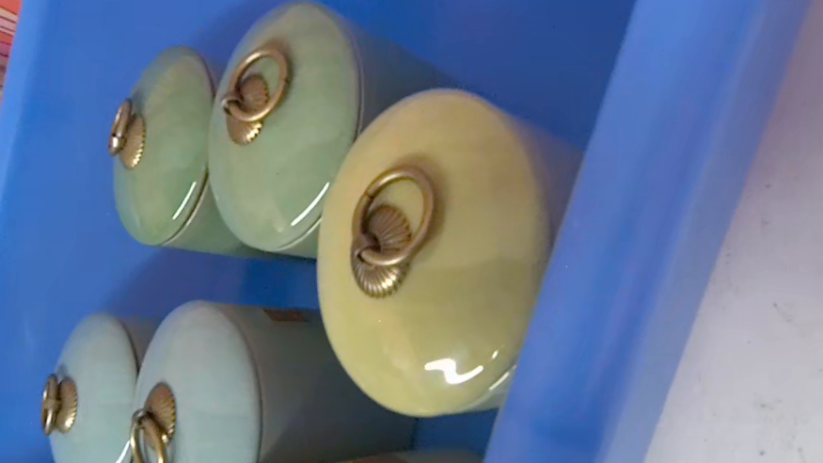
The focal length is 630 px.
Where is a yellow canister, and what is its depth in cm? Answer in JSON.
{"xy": [445, 203], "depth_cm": 14.5}
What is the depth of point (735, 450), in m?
0.198
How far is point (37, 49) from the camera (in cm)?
30.3
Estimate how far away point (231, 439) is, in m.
0.204
